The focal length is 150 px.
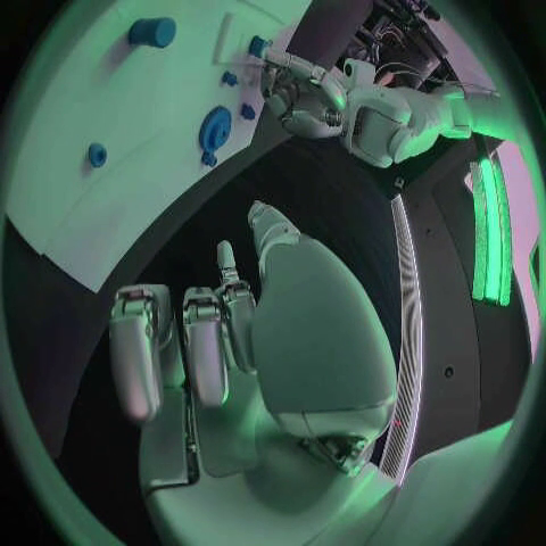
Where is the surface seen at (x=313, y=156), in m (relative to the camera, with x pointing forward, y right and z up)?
(1.421, 0.480, 0.997)

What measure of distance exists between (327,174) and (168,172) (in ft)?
5.248

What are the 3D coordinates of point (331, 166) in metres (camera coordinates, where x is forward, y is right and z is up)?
(1.515, 0.724, 0.977)

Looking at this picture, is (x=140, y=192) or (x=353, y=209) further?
(x=353, y=209)

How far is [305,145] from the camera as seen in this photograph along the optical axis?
1.450 m

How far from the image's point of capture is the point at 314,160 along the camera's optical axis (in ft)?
4.578

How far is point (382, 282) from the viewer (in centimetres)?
123.6

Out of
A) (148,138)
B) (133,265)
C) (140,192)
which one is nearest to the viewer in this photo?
(148,138)

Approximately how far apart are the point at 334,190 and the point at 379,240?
0.699m

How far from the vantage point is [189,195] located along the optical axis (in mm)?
257

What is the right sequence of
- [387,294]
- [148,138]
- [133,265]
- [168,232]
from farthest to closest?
[387,294] > [168,232] > [133,265] > [148,138]

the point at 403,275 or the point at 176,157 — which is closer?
the point at 176,157

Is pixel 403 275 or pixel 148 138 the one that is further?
pixel 403 275

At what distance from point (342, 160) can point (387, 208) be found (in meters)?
0.987

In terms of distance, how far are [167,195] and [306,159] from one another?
149.9 centimetres

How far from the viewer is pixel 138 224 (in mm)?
163

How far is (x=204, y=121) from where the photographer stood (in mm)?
160

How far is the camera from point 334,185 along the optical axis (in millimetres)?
1390

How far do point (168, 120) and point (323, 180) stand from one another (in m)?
1.500

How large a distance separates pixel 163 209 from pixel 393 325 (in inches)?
66.42

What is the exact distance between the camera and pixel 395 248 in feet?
5.268

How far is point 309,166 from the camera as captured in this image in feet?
4.319

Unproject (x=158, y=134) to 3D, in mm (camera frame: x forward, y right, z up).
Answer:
(113, -117, 118)
